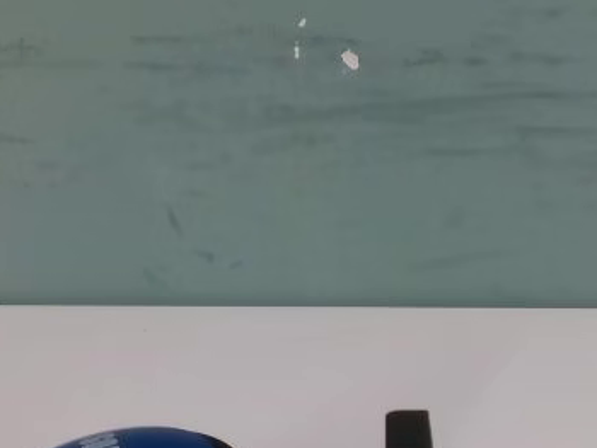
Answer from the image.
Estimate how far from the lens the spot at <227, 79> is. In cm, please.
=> I'd say 51.4 cm.
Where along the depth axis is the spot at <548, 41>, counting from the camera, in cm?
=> It's 45.7 cm away.
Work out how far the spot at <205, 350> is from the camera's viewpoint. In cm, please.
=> 49.2 cm or so.
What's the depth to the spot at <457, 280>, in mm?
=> Roughly 504 mm from the viewpoint.
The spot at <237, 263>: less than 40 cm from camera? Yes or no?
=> No
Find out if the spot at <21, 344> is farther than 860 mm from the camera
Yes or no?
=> No
